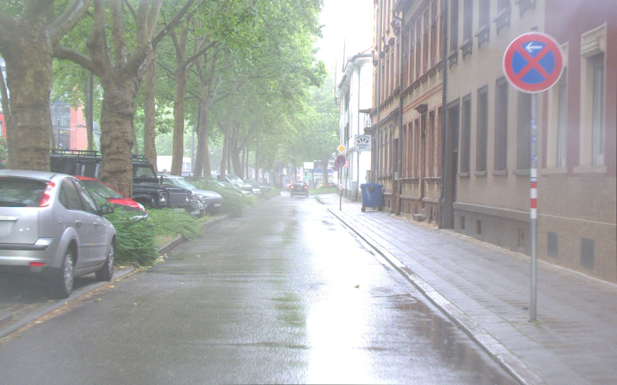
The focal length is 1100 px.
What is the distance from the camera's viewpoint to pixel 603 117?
16.0 m

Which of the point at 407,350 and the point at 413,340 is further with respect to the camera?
the point at 413,340

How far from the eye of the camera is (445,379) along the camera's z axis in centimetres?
821

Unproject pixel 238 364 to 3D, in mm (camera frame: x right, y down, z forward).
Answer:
(-535, 1386, 8708)

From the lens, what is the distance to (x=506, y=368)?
341 inches

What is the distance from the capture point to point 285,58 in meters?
55.5

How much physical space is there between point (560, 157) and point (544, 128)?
4.14 ft

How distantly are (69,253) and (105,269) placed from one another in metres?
2.87

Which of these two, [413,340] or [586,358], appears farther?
[413,340]

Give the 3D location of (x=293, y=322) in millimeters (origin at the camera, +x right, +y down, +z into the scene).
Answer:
(-133, 1358, 11213)

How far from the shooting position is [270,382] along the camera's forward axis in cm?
788

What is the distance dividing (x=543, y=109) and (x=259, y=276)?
6.46 meters

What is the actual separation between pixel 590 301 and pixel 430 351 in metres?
3.72

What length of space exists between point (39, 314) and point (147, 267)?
658cm

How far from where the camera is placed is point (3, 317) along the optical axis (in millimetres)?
10266

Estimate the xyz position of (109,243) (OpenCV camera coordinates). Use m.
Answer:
(-2.62, 0.73, 14.64)

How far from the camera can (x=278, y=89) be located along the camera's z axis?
60.4m

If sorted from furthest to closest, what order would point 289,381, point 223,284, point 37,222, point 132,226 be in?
point 132,226 > point 223,284 > point 37,222 > point 289,381

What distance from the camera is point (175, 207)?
2748 cm

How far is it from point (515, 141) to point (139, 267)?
9312mm

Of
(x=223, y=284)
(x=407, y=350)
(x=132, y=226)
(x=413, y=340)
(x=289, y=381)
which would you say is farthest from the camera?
(x=132, y=226)

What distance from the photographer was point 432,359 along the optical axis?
9.13 meters

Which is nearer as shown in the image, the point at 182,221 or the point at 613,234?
the point at 613,234
